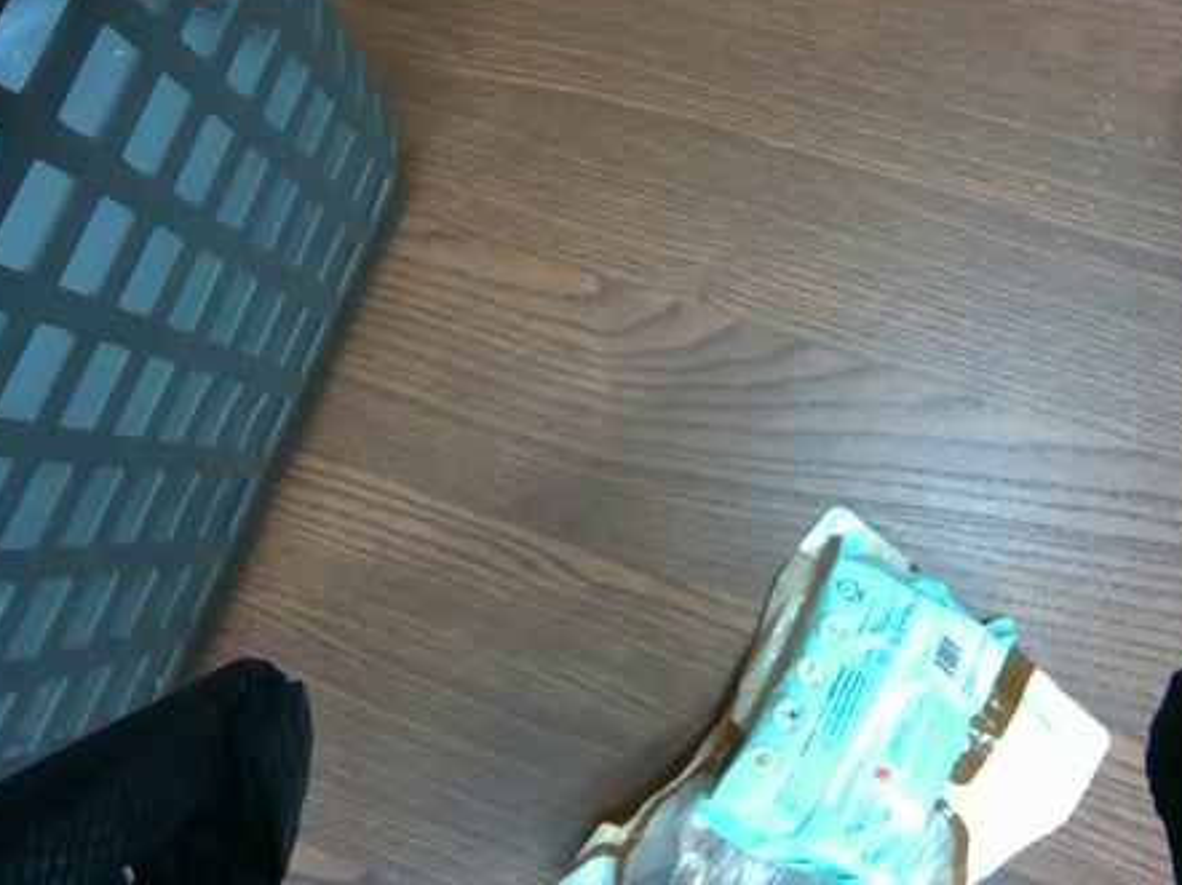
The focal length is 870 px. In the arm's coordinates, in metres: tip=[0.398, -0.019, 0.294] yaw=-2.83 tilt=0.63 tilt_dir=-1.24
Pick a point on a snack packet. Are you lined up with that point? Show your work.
Snack packet: pixel (902, 752)
Spot straight below the gripper: (719, 598)
Gap right in the image ≈ 0.071 m
Gap up in the image ≈ -0.057 m
Image right, in the arm's axes = (cos(yaw), sin(yaw)) = (cos(-2.83), sin(-2.83)) = (-0.952, -0.307)
Image up, in the arm's axes = (-sin(yaw), cos(yaw)) = (0.307, -0.952)
Move = gap right · image right + gap up · image up = 0.071 · (-0.952, -0.307) + (-0.057) · (0.307, -0.952) = (-0.085, 0.032) m
Goal = tip + move = (0.398, -0.019) + (-0.085, 0.032) = (0.313, 0.013) m
Distance to move = √((-0.085)² + 0.032²) = 0.091 m
Lined up (within 0.02 m)? 0.091 ≥ 0.02, so no
